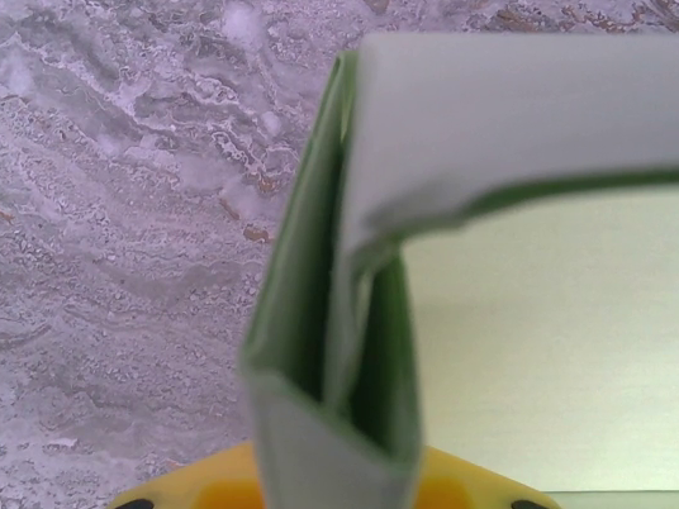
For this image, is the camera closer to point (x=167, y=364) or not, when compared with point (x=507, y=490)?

no

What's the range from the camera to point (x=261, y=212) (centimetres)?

roughly 18.0 centimeters

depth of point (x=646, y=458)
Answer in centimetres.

roughly 11.3 centimeters

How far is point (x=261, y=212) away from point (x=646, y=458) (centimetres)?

roughly 13.4 centimeters

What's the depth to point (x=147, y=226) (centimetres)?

roughly 17.8 centimeters

